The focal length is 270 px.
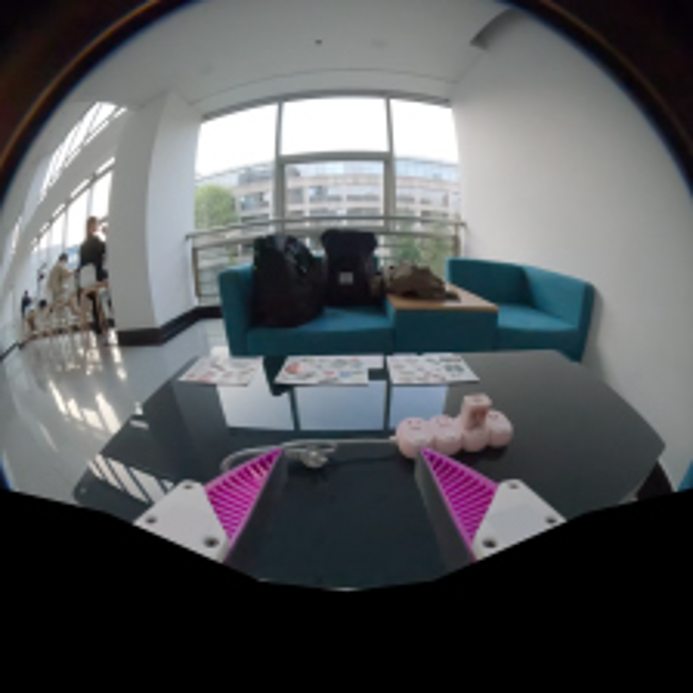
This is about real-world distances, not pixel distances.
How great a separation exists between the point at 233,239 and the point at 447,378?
3146 millimetres

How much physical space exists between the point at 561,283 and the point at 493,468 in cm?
140.8

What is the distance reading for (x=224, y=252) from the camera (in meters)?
2.975

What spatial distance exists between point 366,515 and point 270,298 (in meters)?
0.931

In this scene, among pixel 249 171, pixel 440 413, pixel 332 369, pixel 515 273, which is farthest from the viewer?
pixel 249 171

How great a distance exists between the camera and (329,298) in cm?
143.8

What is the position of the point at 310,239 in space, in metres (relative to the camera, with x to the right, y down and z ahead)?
(-0.415, -1.218, 2.935)

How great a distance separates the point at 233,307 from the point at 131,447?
0.759 m

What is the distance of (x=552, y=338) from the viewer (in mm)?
1035

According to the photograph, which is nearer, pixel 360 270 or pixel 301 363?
pixel 301 363

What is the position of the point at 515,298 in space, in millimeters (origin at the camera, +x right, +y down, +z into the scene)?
(1145, -321, 1570)

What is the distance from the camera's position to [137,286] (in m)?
2.130

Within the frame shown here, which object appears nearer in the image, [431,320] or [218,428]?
[218,428]

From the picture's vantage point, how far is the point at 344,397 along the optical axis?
0.541 metres

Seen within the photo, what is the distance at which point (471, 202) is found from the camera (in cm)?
237.0

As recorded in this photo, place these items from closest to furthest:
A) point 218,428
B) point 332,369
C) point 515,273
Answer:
point 218,428 < point 332,369 < point 515,273

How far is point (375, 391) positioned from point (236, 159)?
350.7 cm

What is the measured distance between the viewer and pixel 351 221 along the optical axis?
2.836 metres

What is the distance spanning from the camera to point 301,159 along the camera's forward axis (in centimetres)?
261.8

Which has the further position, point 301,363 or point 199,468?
point 301,363

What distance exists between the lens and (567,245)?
111.6 centimetres

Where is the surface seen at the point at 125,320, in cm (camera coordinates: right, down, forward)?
(-250.1, -28.7, 225.5)

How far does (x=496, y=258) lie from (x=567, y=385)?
193.7 centimetres
